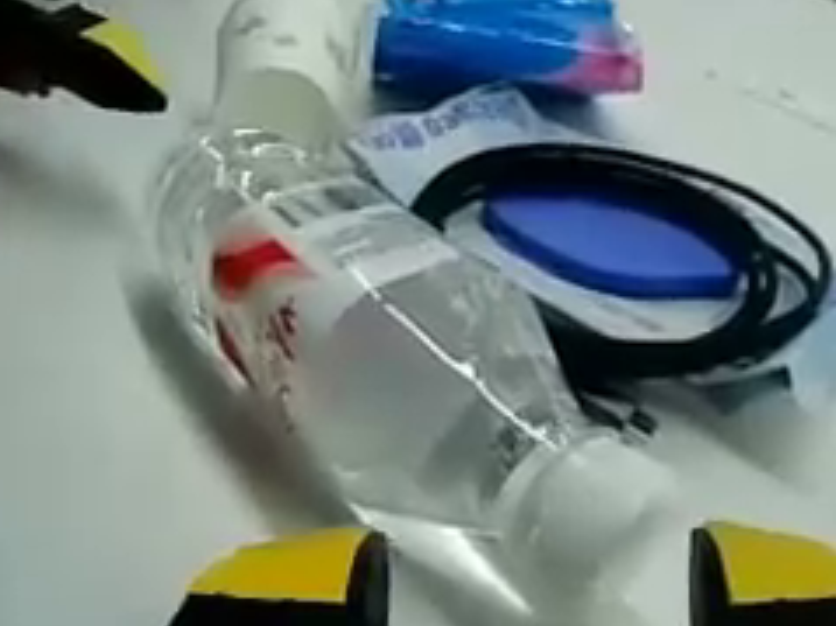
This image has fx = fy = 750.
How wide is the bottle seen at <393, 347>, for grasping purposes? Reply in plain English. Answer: The width across the bottle seen at <393, 347> works out to 5.6 cm.
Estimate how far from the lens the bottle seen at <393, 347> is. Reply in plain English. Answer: The depth of the bottle seen at <393, 347> is 14.2 cm.
